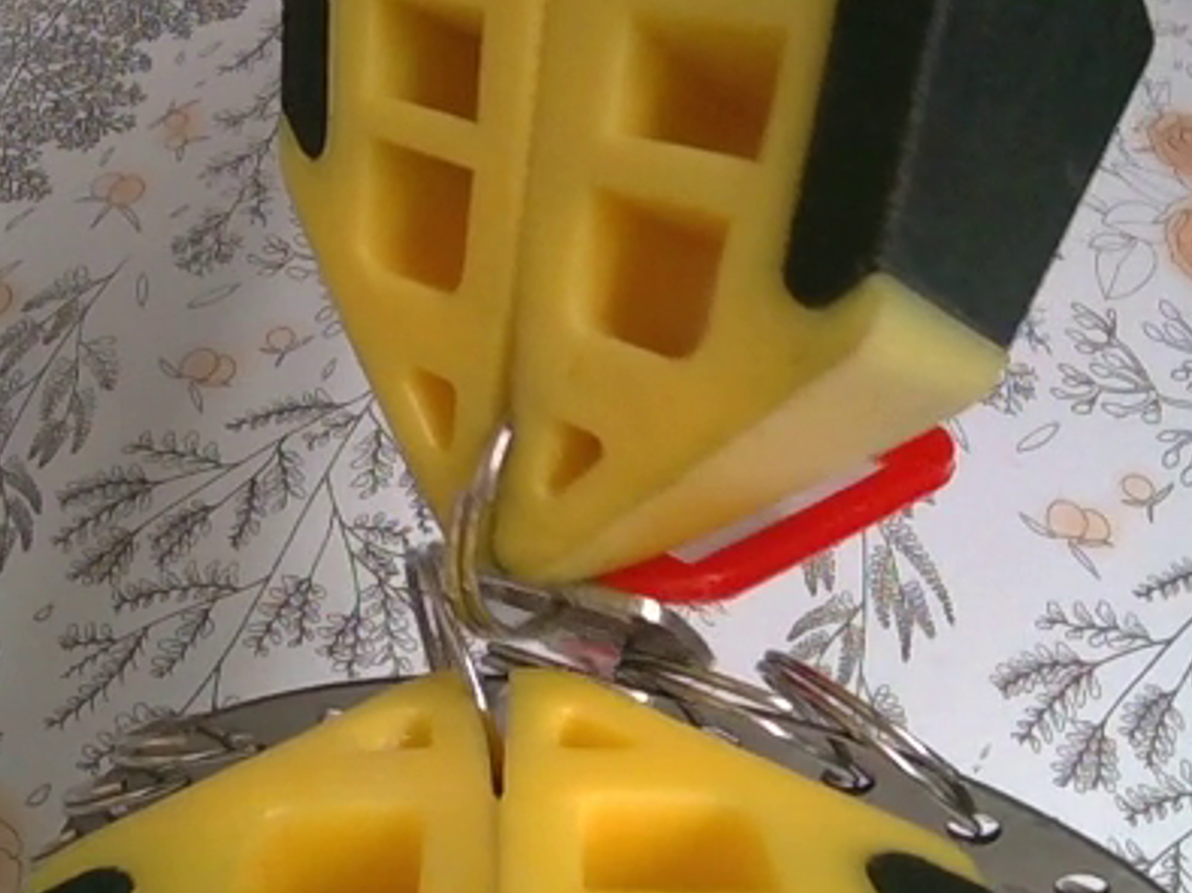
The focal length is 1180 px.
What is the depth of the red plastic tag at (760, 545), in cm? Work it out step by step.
Physical size ≈ 2.7 cm
Edges: (649, 595), (955, 459)
Apparent size = sqrt((955 - 649)^2 + (595 - 459)^2) = 335 px
Distance from the camera = focal length * physical size / apparent size = 1180 * 2.7 / 335 = 9.5 cm
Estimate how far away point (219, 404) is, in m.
0.280
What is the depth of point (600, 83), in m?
0.074
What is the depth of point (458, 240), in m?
0.093
